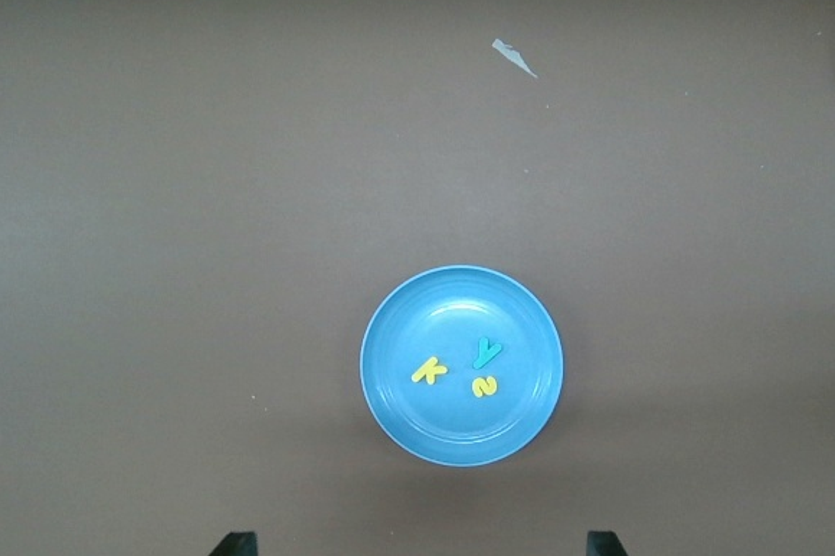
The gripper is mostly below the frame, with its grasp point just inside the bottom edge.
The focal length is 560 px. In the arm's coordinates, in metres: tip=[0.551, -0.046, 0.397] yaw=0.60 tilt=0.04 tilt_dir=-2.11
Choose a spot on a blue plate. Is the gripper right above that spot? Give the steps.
Blue plate: pixel (462, 356)
Where the gripper would land: (465, 353)
Error right in the image ≈ -0.002 m
Error up in the image ≈ -0.003 m
Image right, in the arm's axes = (cos(yaw), sin(yaw)) = (cos(0.60), sin(0.60)) = (0.825, 0.565)
Image up, in the arm's axes = (-sin(yaw), cos(yaw)) = (-0.565, 0.825)
Move = error right × image right + error up × image up = -0.002 × (0.825, 0.565) + (-0.003) × (-0.565, 0.825) = (0.000, -0.004) m
Goal = tip + move = (0.551, -0.046) + (0.000, -0.004) = (0.551, -0.050) m
Distance to move = √(0.000² + (-0.004)²) = 0.004 m
Lined up (within 0.02 m)? 0.004 < 0.02, so yes
